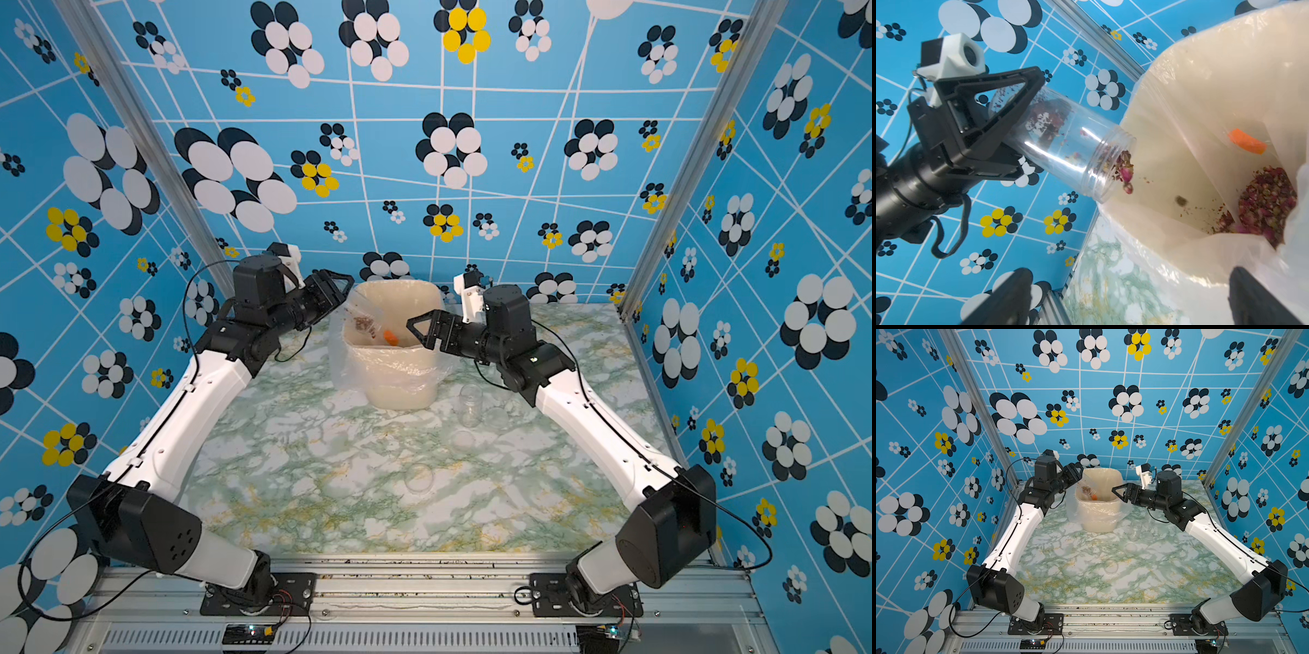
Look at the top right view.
Operator: Find the distance between the bin at column 1209, row 65 and the jar at column 1066, row 147.
Robot: 18.6 centimetres
Operator: What's the jar at column 1066, row 147's width?
Robot: 6.3 centimetres
Operator: Longest side of the jar at column 1066, row 147 — how long?
Robot: 9.1 centimetres
